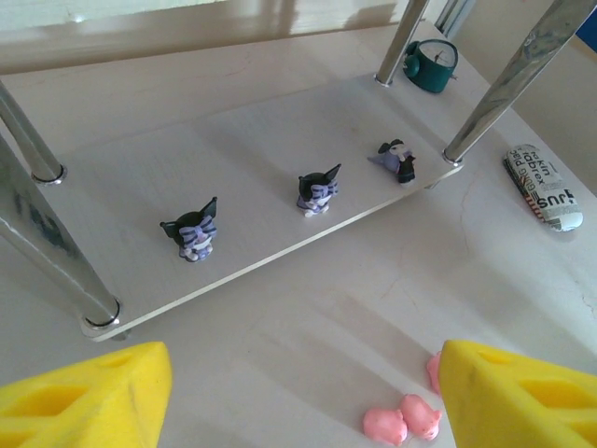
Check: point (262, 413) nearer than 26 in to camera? Yes.
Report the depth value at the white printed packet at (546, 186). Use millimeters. 569 mm.
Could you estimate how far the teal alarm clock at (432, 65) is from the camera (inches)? 25.0 in.
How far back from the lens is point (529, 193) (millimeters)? 581 mm.
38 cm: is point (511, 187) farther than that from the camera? Yes.
